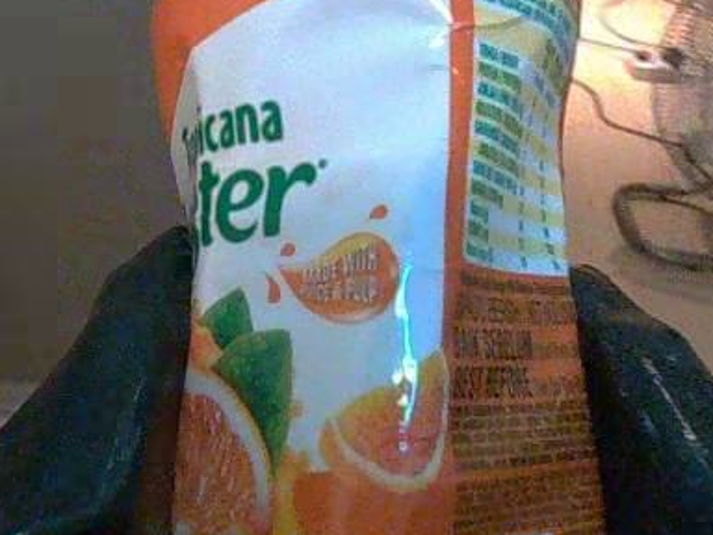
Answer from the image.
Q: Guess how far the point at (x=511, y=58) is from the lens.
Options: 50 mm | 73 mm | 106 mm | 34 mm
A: 73 mm
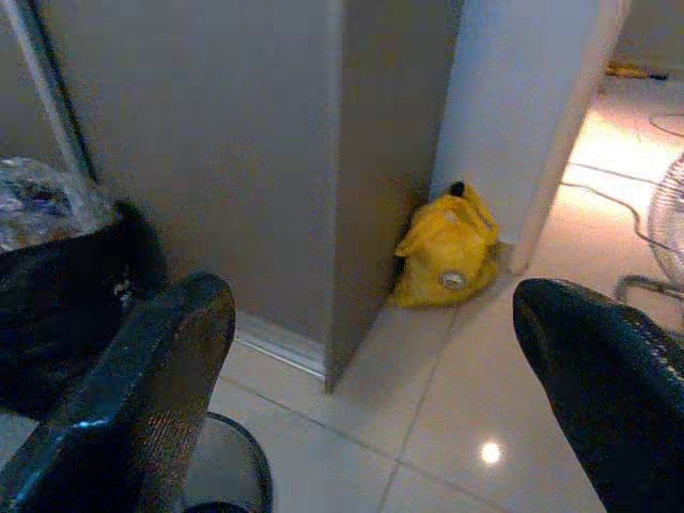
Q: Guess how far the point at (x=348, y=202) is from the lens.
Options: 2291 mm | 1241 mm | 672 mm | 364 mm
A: 672 mm
